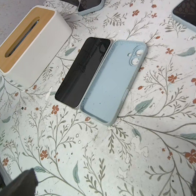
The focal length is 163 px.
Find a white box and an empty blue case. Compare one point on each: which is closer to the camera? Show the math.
White box: pixel (35, 56), depth ≈ 36.8 cm
Empty blue case: pixel (111, 81), depth ≈ 29.3 cm
Comparison: 29.3 < 36.8
Answer: empty blue case
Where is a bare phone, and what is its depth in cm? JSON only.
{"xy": [82, 71], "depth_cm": 32.6}
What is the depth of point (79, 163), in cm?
25.0
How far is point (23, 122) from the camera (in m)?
0.342
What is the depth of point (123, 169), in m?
0.220
